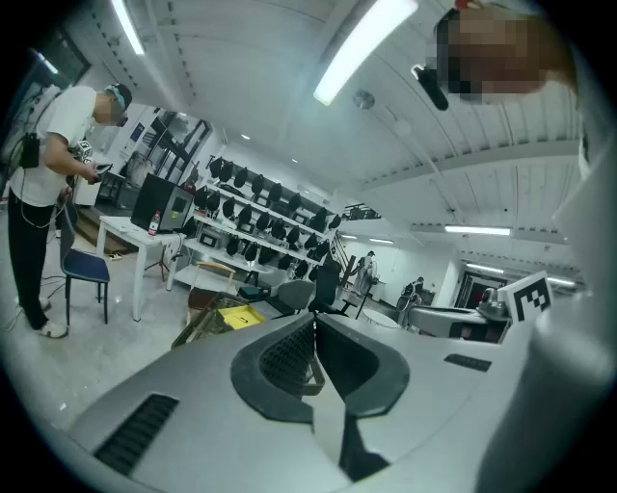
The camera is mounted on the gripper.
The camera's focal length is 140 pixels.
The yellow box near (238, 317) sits 2.3 feet from the camera.
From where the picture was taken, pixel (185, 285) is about 5.4 feet away.
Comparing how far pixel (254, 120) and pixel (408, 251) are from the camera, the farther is pixel (408, 251).
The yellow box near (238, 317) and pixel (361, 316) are 9.9 feet apart.
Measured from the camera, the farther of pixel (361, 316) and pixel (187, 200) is pixel (361, 316).
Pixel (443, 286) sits 10.6 feet from the camera.
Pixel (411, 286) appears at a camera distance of 11.0 feet.
